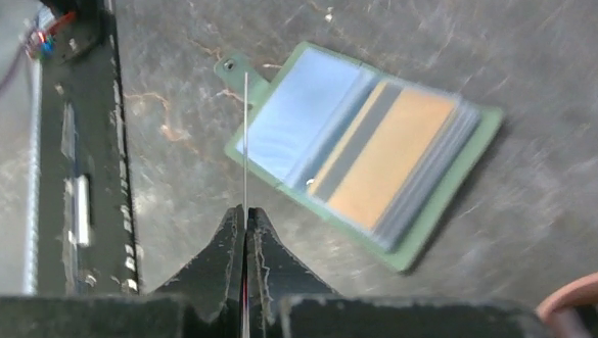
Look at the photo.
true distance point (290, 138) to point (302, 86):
0.04 m
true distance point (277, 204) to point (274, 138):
0.05 m
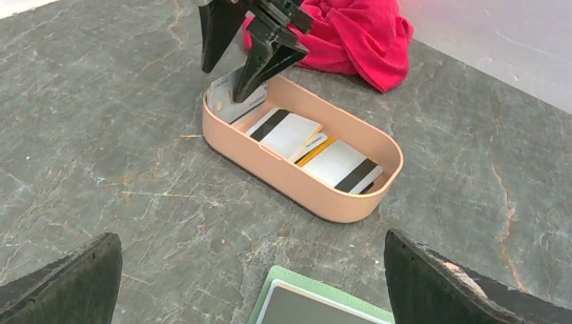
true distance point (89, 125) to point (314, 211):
0.23 m
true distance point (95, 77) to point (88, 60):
0.03 m
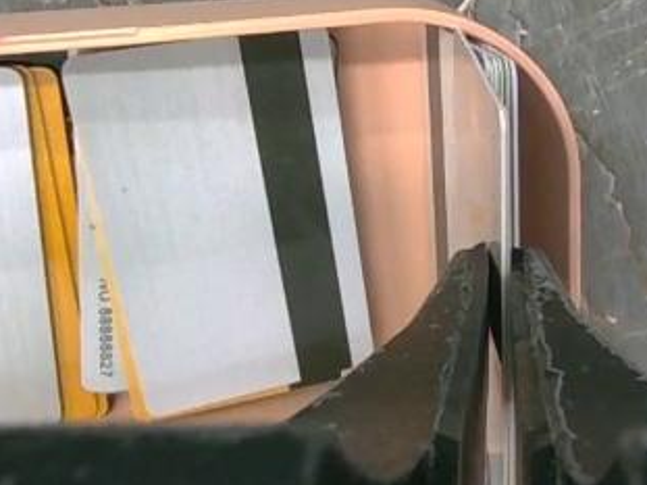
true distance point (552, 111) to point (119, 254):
0.10 m
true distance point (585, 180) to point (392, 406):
0.16 m
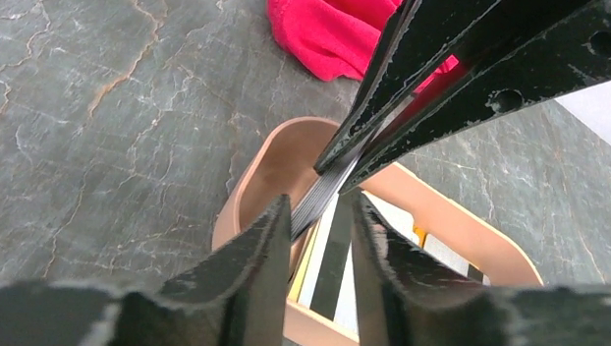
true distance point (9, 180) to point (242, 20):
0.18 m
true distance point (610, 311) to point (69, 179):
0.21 m
